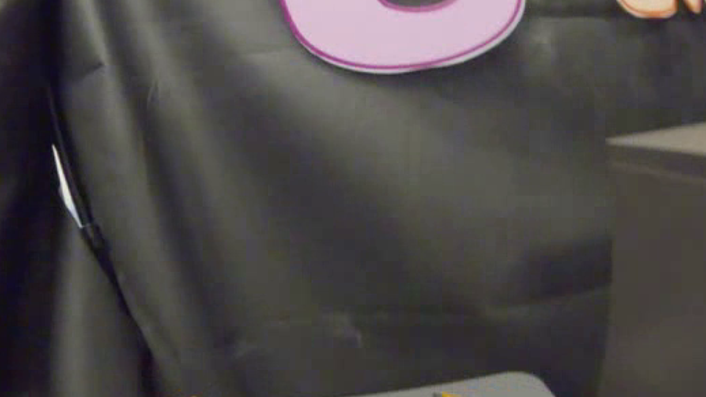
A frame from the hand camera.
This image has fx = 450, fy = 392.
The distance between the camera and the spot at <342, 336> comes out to 385 millimetres.
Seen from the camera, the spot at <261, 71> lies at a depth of 361 millimetres.
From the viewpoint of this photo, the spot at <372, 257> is 381 millimetres away.
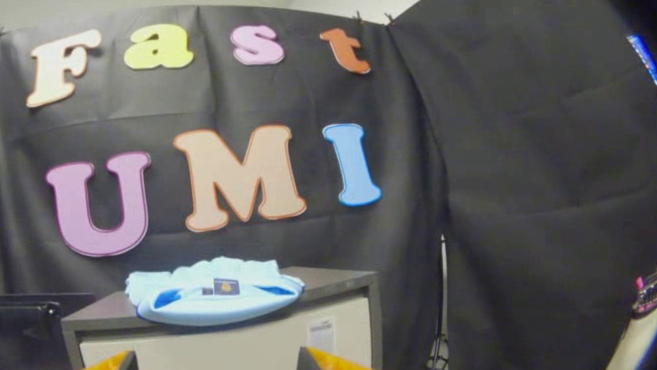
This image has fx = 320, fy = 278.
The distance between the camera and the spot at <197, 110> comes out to 880 millimetres.
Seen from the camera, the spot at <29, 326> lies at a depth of 365 millimetres.
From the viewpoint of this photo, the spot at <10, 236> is 545 millimetres away.
